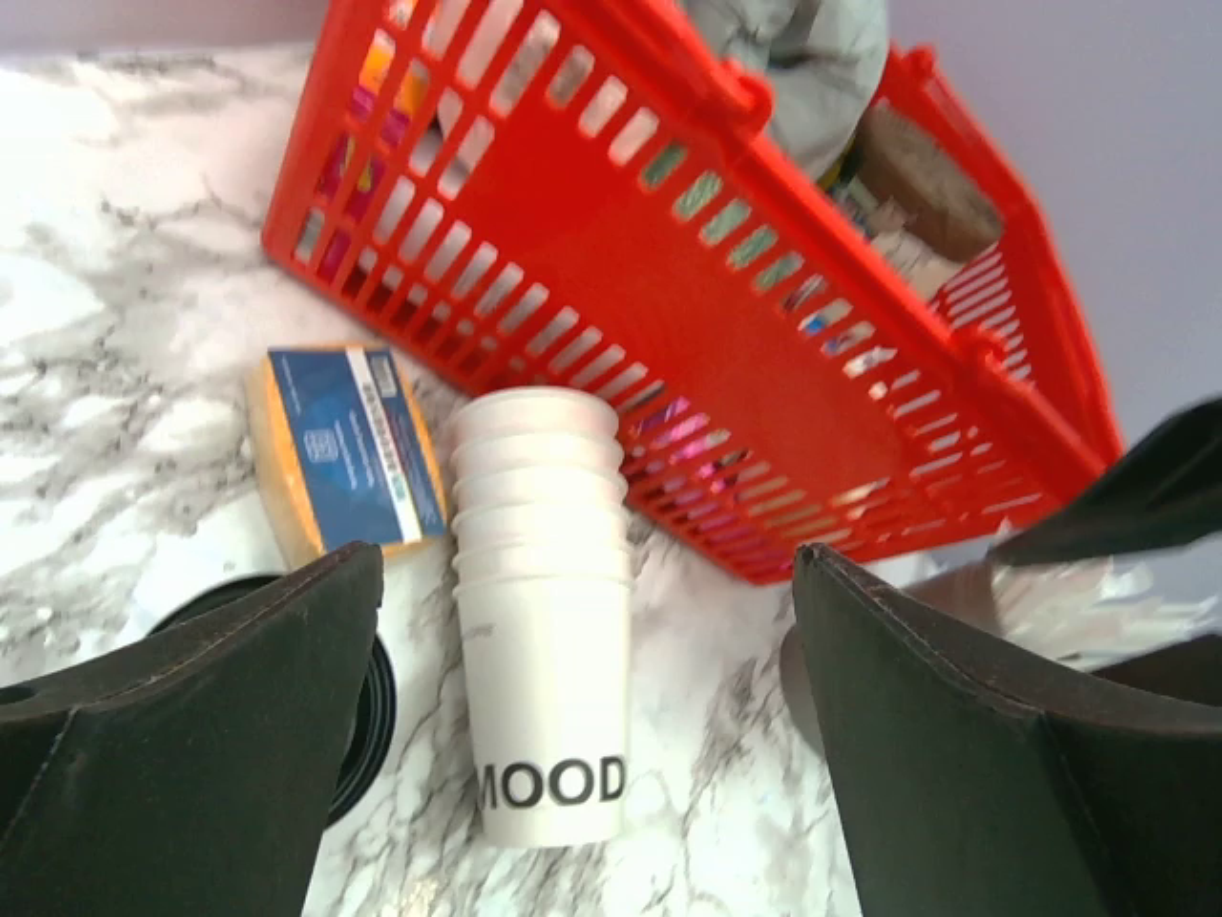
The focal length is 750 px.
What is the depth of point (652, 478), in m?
0.447
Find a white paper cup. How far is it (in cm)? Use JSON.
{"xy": [545, 640], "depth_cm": 31.6}
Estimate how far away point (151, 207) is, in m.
0.362
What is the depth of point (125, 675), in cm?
8.3
